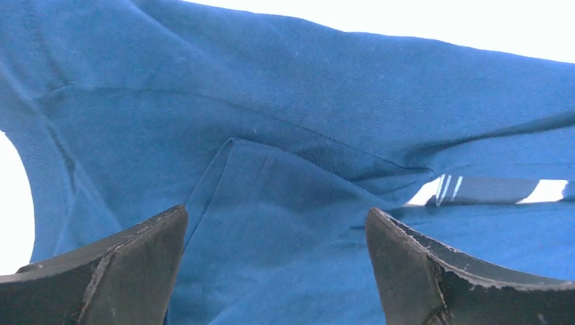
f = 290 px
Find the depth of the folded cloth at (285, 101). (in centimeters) 16.5 centimeters
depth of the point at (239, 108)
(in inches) 6.5 inches
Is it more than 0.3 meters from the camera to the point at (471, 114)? Nope
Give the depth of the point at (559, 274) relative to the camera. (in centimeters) 23.7 centimeters
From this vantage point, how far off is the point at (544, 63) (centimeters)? 17.3 centimeters
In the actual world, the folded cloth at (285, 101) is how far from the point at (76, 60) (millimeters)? 108 millimeters
